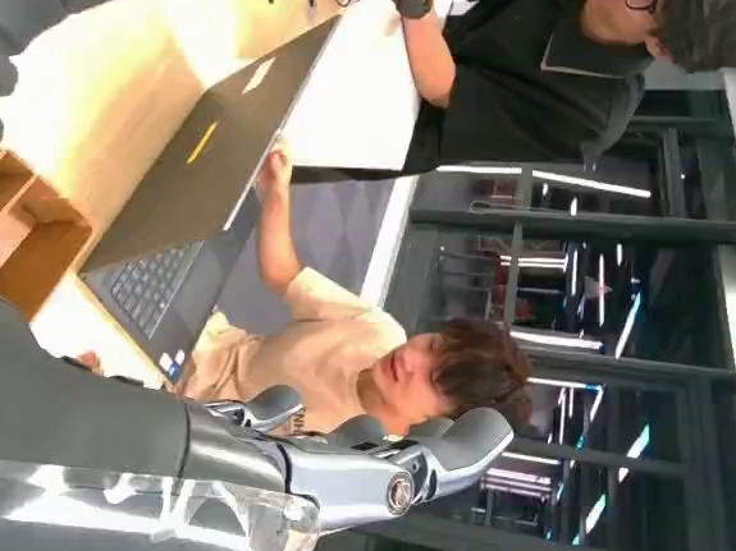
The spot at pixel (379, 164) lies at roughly 95.8 cm from the camera.
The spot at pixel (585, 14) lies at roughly 91.1 cm from the camera.
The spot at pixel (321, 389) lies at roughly 100.9 cm from the camera.
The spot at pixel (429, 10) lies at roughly 86.3 cm from the camera.
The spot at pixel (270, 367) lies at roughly 106.7 cm from the camera.
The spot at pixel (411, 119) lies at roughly 92.4 cm from the camera.
